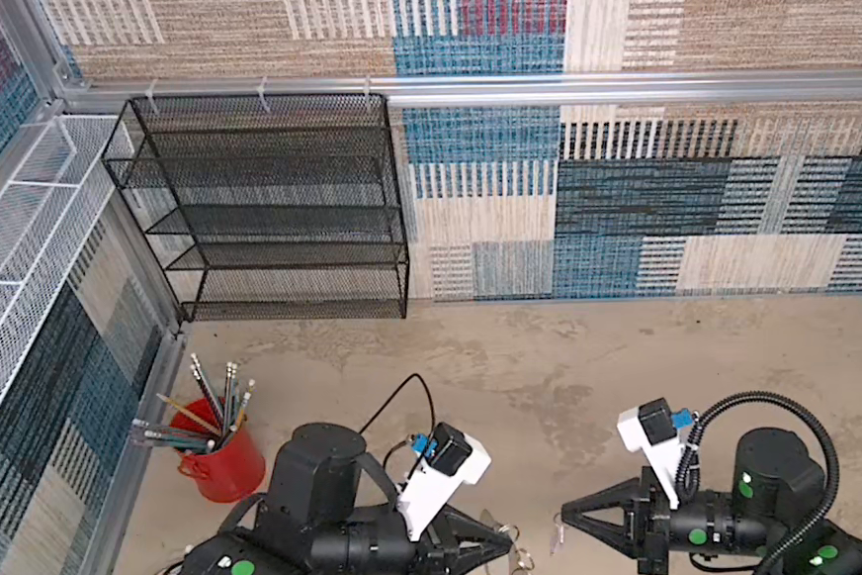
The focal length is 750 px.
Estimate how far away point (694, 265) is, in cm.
123.4
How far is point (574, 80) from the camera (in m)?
0.98
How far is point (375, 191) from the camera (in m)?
1.10
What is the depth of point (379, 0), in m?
0.88
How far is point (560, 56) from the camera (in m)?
0.95
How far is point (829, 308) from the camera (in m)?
1.24
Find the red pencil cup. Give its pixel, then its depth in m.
(223, 465), 0.938 m
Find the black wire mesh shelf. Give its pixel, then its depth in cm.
(291, 206), 111.5 cm
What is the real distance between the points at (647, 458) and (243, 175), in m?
0.75
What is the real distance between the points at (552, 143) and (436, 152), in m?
0.16
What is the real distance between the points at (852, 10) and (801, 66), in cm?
8.2
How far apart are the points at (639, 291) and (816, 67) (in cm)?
42.9
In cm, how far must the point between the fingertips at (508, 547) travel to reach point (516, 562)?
1.7
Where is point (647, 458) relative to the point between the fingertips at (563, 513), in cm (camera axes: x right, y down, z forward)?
7.0, -5.8, -5.6
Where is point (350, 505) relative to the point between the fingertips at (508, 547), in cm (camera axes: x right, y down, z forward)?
-12.3, -5.6, -10.1
